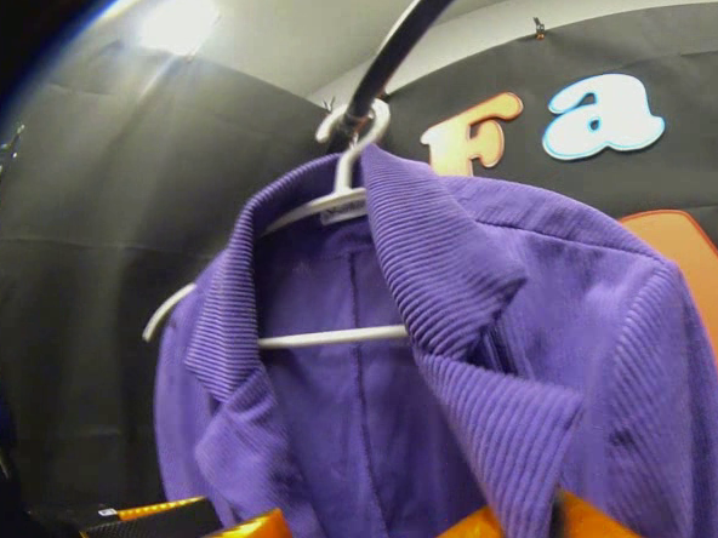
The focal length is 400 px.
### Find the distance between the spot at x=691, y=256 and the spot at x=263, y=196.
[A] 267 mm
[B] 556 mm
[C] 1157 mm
B

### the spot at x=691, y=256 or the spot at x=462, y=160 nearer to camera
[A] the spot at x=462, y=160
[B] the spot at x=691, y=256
B

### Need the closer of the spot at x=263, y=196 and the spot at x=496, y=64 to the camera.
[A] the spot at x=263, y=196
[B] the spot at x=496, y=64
A

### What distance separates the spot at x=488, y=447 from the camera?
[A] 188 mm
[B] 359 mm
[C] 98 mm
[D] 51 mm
C

